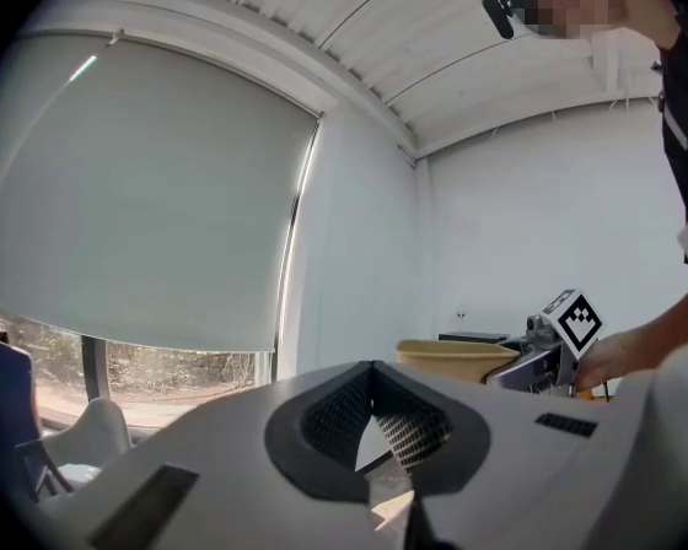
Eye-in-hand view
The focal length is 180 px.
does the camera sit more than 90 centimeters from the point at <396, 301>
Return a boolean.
True
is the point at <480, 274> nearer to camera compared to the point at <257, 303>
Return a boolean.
False
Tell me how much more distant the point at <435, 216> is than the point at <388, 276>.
Roughly 25 centimeters farther from the camera.
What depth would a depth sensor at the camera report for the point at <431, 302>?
Looks like 138 centimeters.
